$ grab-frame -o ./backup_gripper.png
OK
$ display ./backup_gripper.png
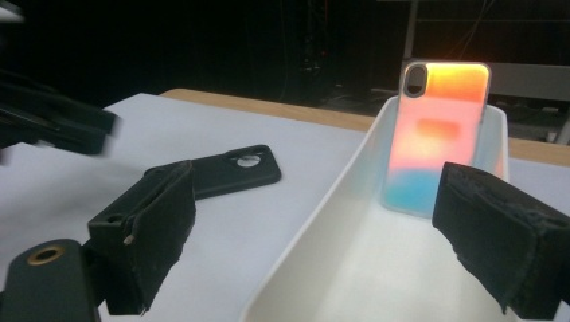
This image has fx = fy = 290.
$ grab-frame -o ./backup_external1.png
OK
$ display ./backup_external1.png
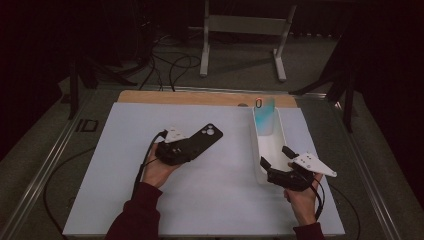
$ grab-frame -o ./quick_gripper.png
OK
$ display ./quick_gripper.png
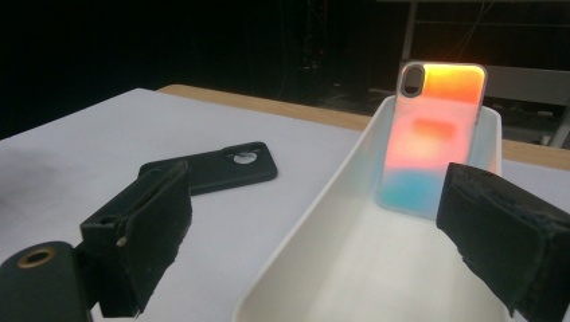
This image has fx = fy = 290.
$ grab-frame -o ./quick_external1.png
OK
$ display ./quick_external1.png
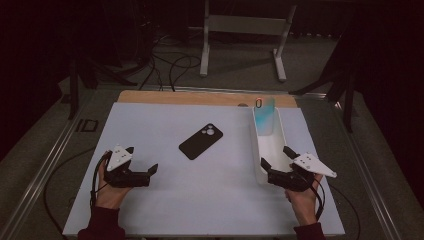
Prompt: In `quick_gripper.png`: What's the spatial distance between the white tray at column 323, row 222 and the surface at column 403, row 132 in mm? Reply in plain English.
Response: The actual distance between the white tray at column 323, row 222 and the surface at column 403, row 132 is close to 147 millimetres.

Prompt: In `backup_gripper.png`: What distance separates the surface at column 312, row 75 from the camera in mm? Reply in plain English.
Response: Relative to the camera, the surface at column 312, row 75 sits at a depth of 1904 millimetres.

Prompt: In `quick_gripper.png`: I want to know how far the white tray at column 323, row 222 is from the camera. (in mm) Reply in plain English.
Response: Seen from the camera, the white tray at column 323, row 222 lies at a depth of 185 millimetres.

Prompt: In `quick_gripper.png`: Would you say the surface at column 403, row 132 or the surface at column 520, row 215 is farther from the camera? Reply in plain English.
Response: Of the surface at column 403, row 132 and the surface at column 520, row 215, the one with the larger depth is the surface at column 403, row 132.

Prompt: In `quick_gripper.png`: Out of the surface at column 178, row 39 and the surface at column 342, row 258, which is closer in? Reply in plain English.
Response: Of the surface at column 178, row 39 and the surface at column 342, row 258, the one in front from the camera's view is the surface at column 342, row 258.

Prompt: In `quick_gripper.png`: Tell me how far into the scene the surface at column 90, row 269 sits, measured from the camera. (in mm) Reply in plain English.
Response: Along the camera's viewing axis, the surface at column 90, row 269 is 62 millimetres out.

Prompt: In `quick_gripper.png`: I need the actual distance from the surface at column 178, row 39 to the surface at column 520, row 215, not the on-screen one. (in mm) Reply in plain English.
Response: In the real scene, the surface at column 178, row 39 and the surface at column 520, row 215 are separated by 1703 millimetres, point to point.

